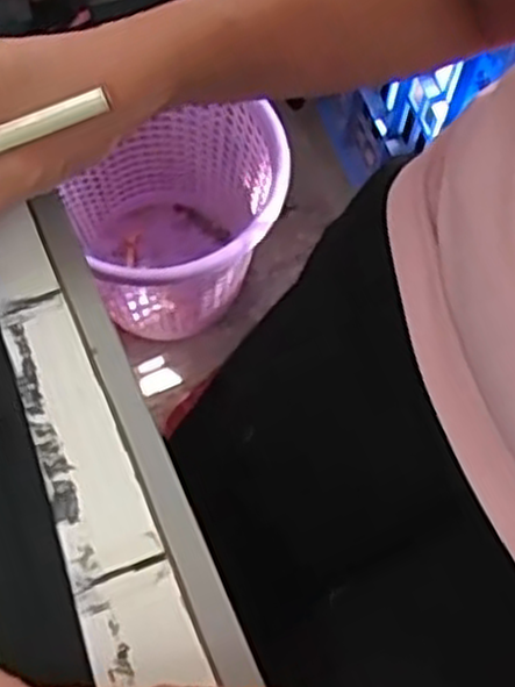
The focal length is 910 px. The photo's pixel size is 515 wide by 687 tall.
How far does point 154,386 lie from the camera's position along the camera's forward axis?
1128 millimetres

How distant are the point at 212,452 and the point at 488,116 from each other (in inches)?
9.54

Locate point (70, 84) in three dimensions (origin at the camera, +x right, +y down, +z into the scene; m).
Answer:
(-0.069, -0.095, 0.326)

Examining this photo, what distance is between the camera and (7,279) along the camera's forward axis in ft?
1.206

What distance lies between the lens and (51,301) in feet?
1.211

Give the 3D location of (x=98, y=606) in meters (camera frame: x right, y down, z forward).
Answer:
(-0.056, 0.092, 0.332)

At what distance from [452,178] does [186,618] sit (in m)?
0.244

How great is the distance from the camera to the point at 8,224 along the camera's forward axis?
0.363 meters

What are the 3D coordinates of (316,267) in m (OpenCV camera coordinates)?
(0.037, -0.048, 0.573)

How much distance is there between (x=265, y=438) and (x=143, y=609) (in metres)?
0.204

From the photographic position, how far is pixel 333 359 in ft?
1.756

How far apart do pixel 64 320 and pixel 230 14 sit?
0.485ft

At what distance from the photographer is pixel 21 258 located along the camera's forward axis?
1.206 ft

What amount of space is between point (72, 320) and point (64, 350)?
1.3 cm

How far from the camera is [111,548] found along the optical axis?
33.8 cm

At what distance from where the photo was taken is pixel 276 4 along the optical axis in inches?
15.39

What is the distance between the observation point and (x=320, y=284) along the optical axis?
22.26 inches
